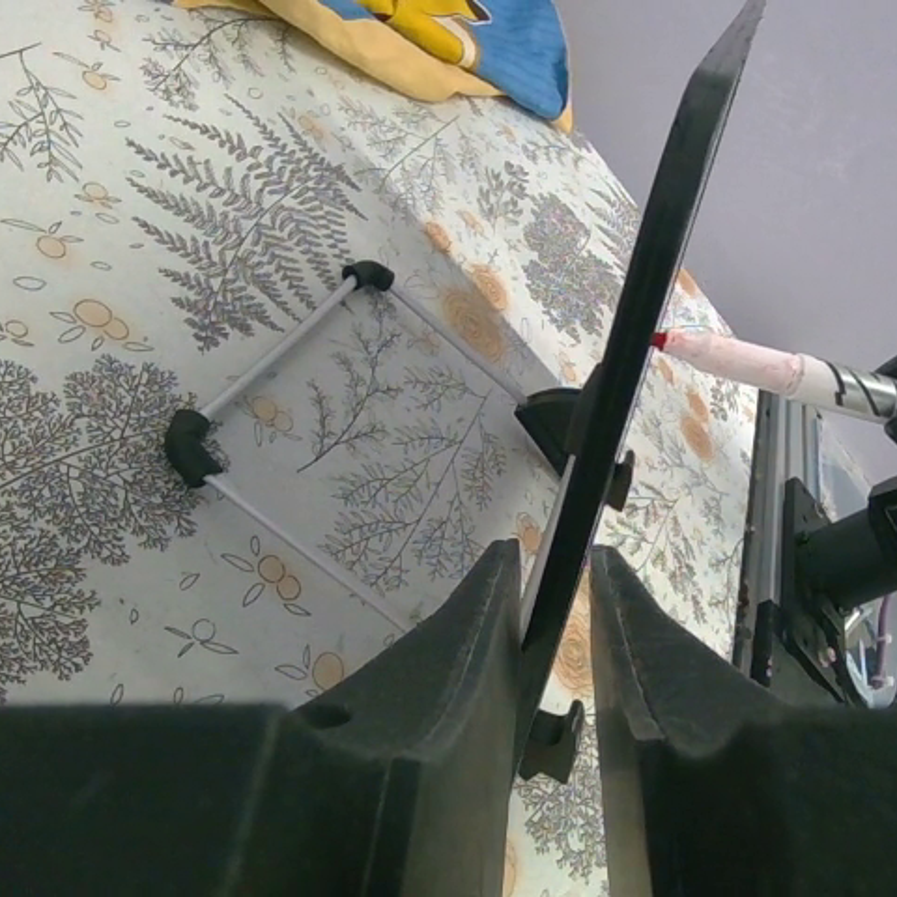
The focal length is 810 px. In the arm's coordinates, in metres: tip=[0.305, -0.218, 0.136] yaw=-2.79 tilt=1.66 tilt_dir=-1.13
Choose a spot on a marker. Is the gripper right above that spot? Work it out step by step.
Marker: at (860, 393)
Going straight down, the gripper lands at: (217, 773)
Error right in the image ≈ 0.034 m
Error up in the image ≈ 0.033 m
Image right, in the arm's axes = (cos(yaw), sin(yaw)) = (cos(-2.79), sin(-2.79)) = (-0.939, -0.344)
Image up, in the arm's axes = (-sin(yaw), cos(yaw)) = (0.344, -0.939)
Move = error right × image right + error up × image up = 0.034 × (-0.939, -0.344) + 0.033 × (0.344, -0.939) = (-0.021, -0.043) m
Goal = tip + move = (0.305, -0.218) + (-0.021, -0.043) = (0.284, -0.261) m
Distance to move = √((-0.021)² + (-0.043)²) = 0.048 m
Lined up (within 0.02 m)? 0.048 ≥ 0.02, so no
